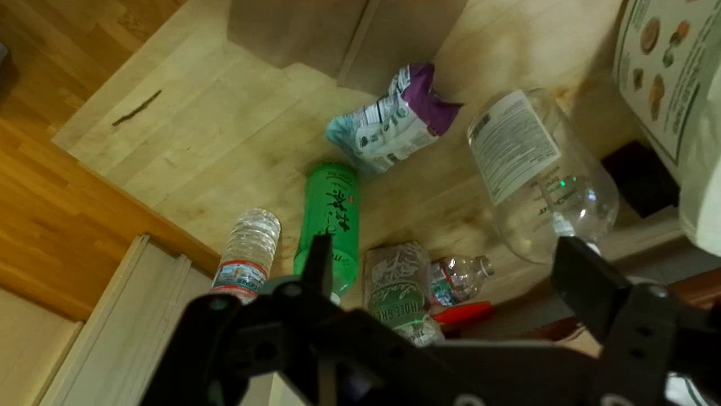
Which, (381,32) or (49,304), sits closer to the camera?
(381,32)

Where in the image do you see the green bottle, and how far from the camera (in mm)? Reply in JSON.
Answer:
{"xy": [332, 208], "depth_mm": 432}

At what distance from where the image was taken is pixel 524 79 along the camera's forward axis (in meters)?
0.433

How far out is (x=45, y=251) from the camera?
1.987m

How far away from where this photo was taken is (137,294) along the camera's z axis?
5.847 ft

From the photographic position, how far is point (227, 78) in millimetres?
436

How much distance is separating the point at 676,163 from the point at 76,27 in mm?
1589

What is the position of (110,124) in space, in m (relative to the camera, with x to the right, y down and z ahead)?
(-0.290, -0.092, 0.473)

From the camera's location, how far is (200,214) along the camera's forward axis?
565 mm

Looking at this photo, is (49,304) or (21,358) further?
(49,304)

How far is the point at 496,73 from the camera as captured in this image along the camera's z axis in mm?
429

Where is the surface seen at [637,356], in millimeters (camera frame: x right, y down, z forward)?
(55, 31, 84)

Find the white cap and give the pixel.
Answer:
[335, 298]

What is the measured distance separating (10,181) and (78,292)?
766 millimetres

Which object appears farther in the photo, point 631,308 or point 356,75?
point 356,75

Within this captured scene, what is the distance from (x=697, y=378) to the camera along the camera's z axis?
0.114 meters

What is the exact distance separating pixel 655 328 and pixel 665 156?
1.024 feet

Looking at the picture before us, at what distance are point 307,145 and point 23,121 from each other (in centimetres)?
157.1

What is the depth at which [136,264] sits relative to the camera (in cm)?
183.3
